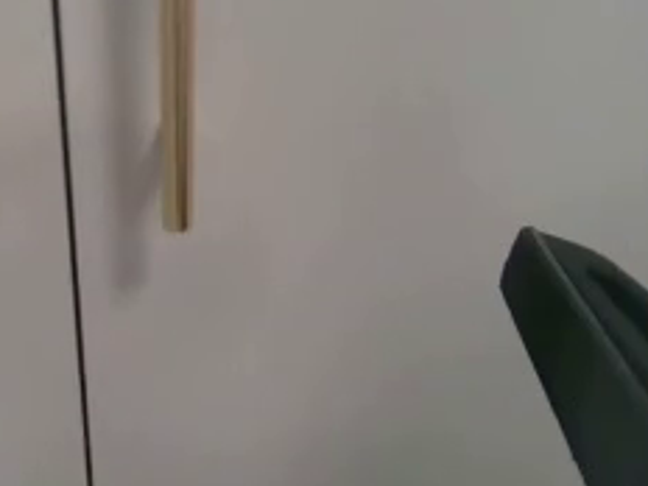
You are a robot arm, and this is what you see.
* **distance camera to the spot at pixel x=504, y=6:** 13.0 in
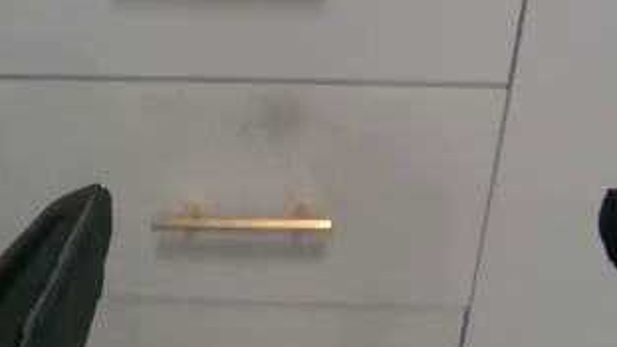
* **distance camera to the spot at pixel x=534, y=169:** 22.7 in
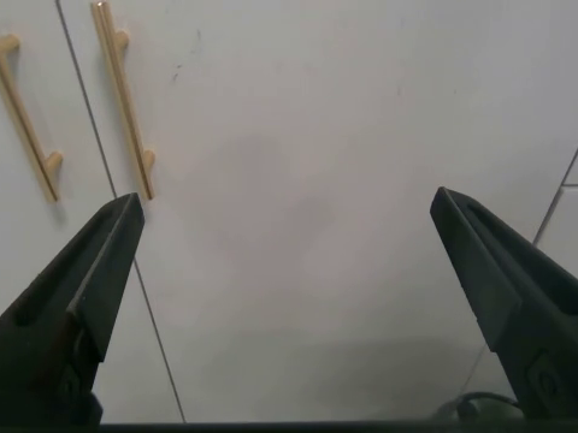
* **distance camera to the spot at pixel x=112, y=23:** 9.8 in
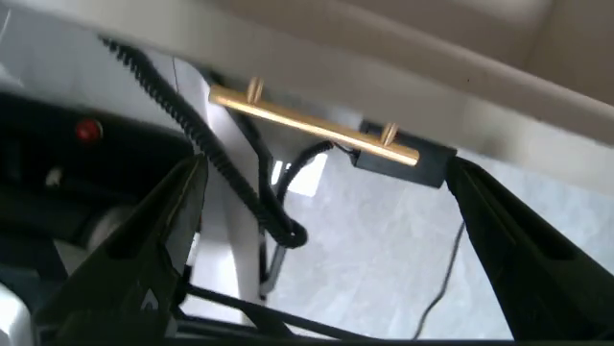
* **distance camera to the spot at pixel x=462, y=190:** 4.2 in
